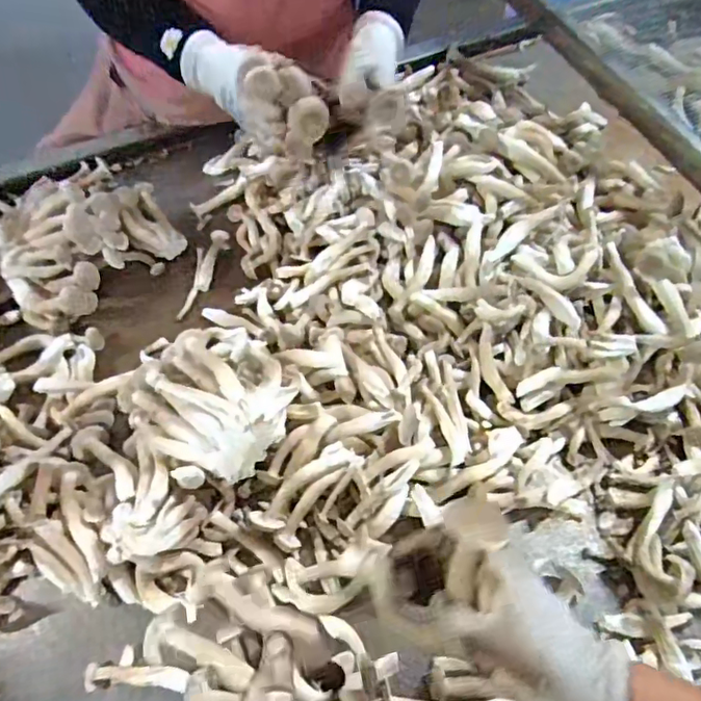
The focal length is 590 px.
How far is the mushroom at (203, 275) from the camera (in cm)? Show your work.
Endpoints: (222, 230), (178, 320)
Real size ≈ 12.2 cm
Apparent size = √((222 − 178)² + (320 − 230)²) = 100 px
Distance = focal length × real size / apparent size = 590 × 12.2 / 100 = 72.0 cm
